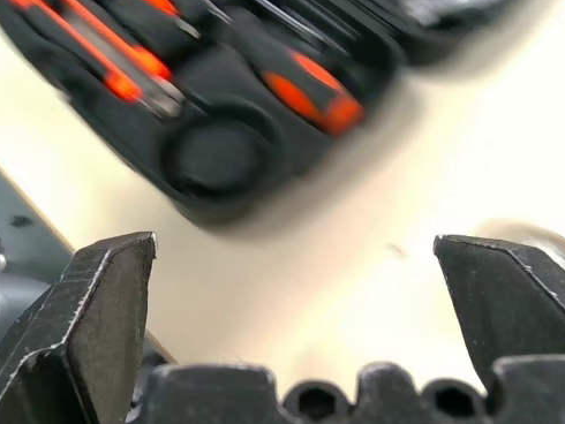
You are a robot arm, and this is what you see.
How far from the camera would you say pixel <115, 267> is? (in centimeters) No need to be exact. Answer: 7 centimeters.
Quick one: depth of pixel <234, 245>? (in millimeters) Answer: 212 millimeters.
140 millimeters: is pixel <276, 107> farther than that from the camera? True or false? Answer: True.
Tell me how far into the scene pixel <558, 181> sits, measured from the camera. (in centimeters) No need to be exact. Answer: 22 centimeters.
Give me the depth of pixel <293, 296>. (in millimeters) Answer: 203 millimeters.
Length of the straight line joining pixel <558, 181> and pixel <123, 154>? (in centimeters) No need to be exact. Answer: 20 centimeters.
